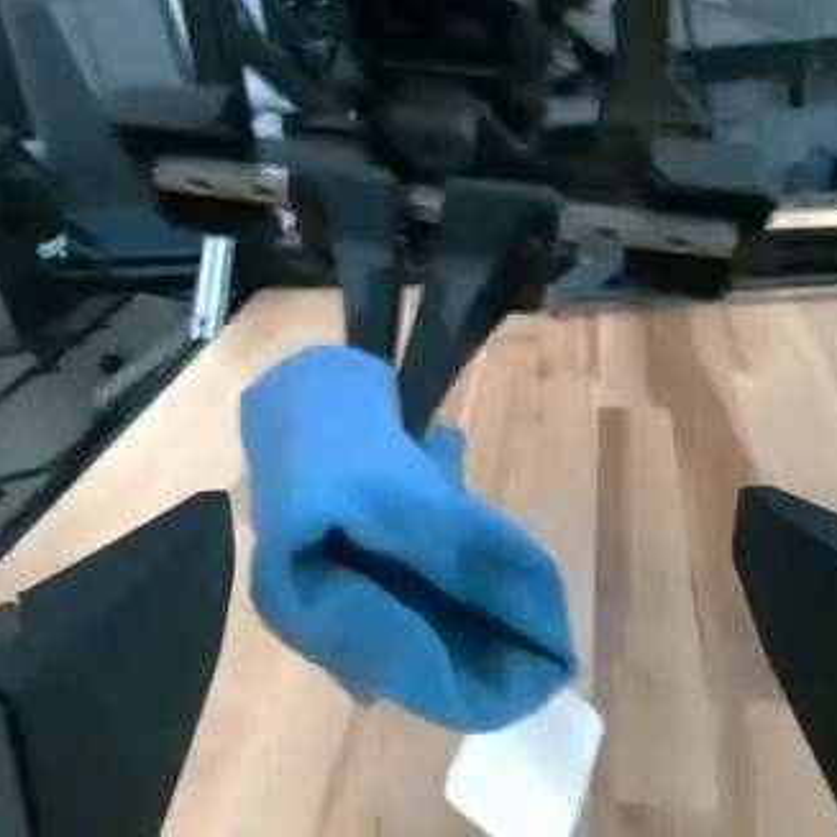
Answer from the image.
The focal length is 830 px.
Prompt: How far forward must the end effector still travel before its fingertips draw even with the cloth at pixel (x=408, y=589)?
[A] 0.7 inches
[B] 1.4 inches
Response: [B] 1.4 inches

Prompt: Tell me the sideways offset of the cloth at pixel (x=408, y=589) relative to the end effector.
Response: 0.5 inches to the left

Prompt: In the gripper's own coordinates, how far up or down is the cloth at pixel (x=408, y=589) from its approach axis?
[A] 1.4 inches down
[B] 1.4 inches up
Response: [A] 1.4 inches down

